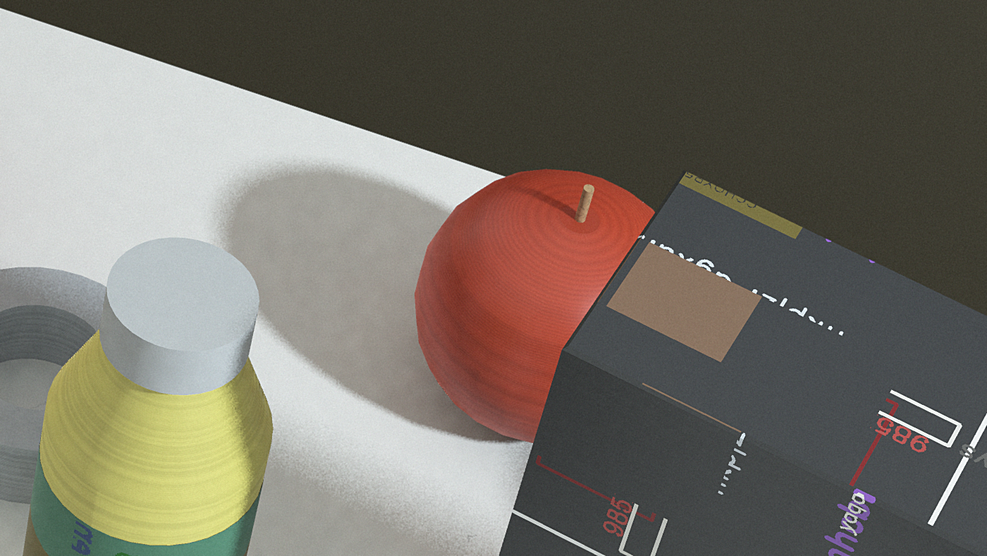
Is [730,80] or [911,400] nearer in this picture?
[911,400]

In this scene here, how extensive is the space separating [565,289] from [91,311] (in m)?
0.112

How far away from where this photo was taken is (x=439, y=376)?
0.832m

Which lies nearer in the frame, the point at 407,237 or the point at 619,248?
the point at 619,248

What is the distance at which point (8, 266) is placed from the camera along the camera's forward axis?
33.76 inches

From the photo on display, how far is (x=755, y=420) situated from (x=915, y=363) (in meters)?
0.037

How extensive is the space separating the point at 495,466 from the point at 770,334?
0.199 m

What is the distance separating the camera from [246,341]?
0.695m

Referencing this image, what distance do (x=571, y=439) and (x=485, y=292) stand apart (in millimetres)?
159

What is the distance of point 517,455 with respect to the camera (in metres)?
0.847

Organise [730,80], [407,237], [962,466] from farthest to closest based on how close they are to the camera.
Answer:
[730,80], [407,237], [962,466]

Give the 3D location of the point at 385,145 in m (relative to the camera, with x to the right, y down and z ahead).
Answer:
(-0.028, -0.034, 0.910)

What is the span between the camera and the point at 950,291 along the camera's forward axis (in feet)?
4.096

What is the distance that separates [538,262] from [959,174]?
0.428 m

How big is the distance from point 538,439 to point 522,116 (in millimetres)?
592

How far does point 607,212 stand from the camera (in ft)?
2.700

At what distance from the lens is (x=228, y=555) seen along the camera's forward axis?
0.730 metres

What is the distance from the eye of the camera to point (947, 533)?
630 millimetres

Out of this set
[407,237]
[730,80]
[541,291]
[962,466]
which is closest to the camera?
[962,466]

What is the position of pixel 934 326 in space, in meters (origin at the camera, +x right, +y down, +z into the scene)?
(0.082, 0.009, 0.664)

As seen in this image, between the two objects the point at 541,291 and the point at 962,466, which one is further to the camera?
the point at 541,291

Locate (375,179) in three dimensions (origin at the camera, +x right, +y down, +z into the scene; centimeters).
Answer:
(-3.0, -2.5, 90.1)

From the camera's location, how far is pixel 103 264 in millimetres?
864
